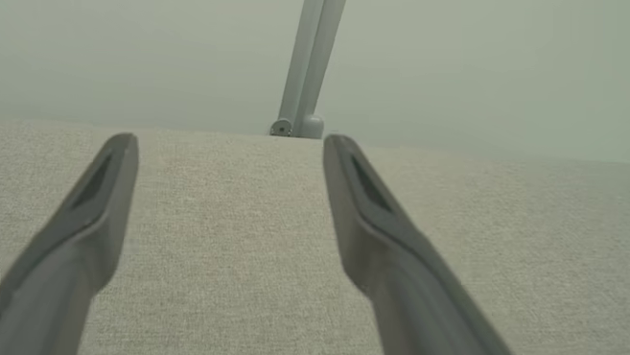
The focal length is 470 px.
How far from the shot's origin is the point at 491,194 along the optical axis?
48.7cm

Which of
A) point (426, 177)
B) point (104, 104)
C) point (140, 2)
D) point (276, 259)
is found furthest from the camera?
point (104, 104)

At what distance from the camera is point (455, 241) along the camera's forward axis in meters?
0.397

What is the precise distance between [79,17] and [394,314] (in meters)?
0.682

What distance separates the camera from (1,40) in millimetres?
593

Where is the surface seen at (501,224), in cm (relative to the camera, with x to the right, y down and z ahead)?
(15.4, 3.7, 44.1)

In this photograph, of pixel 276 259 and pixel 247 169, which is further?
pixel 247 169

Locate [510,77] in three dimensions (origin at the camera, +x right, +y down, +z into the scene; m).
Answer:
(0.338, -0.180, 0.895)

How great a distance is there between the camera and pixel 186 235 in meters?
0.320

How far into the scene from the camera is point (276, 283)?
1.013 feet

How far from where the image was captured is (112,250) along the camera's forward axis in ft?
0.267

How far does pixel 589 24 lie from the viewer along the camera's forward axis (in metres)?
0.872

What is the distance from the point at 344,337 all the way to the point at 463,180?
0.858ft

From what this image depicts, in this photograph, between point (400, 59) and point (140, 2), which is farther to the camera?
point (400, 59)

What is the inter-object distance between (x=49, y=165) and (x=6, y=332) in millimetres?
334

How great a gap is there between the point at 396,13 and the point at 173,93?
14.90 inches

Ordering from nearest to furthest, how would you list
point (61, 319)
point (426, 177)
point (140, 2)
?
point (61, 319) → point (426, 177) → point (140, 2)

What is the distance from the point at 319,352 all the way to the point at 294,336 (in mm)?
16

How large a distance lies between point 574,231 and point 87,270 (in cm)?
46.5

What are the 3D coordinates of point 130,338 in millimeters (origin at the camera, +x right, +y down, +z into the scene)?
(-98, 87, 248)

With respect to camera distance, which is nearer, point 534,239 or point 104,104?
point 534,239

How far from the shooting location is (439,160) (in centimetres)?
53.6

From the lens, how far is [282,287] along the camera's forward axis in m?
0.308
